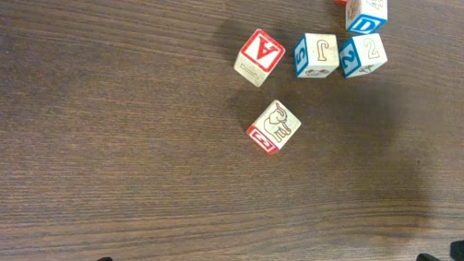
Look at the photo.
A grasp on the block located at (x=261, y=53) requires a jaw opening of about 3 centimetres.
